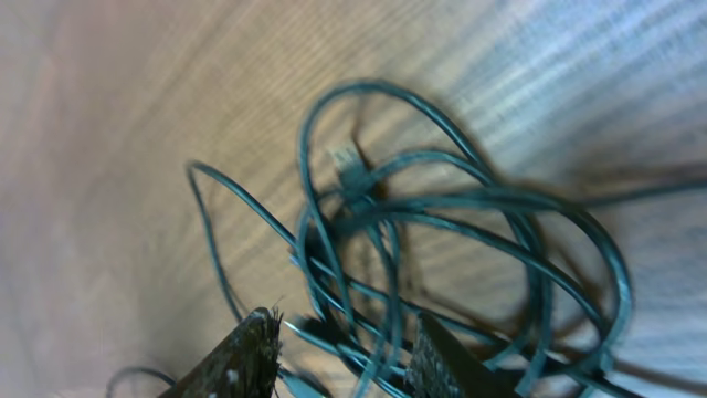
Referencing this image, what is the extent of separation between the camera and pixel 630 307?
11.9 centimetres

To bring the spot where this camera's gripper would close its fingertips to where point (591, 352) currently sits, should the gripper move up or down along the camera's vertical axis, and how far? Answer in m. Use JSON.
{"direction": "down", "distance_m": 0.021}

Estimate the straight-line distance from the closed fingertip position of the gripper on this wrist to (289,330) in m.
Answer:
0.139

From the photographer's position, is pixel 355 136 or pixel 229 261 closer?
pixel 355 136

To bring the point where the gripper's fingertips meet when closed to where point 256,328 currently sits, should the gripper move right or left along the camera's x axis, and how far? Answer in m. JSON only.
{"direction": "left", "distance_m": 0.021}

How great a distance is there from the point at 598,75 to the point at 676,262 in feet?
0.208

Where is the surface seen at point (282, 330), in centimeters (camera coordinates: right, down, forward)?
(-4.3, 8.4, 22.5)

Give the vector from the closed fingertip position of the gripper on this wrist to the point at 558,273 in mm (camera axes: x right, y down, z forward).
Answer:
(73, -8, 30)

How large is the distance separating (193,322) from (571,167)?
0.283m

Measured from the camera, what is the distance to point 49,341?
1.837 feet

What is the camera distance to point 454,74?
141 mm

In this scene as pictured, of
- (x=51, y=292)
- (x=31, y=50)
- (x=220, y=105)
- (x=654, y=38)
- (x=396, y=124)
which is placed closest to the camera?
(x=654, y=38)

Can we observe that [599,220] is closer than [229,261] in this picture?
Yes

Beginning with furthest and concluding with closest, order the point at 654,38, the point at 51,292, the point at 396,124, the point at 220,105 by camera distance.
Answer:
the point at 51,292 > the point at 220,105 > the point at 396,124 > the point at 654,38

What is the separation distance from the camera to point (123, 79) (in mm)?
294

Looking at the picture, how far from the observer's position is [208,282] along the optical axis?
0.872 ft

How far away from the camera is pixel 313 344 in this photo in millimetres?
210

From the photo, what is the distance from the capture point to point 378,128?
16.4cm

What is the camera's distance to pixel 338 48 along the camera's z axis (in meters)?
0.170

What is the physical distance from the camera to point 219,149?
0.234 meters

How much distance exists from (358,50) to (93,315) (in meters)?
0.457

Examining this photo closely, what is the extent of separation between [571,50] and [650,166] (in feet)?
0.146

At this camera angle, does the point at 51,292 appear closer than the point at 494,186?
No

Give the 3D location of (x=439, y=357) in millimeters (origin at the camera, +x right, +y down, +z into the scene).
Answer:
(17, 31, 69)

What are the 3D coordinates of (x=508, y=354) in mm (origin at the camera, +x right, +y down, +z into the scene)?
(64, 63, 143)

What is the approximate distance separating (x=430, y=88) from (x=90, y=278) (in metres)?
0.450

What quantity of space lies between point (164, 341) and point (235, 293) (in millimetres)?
135
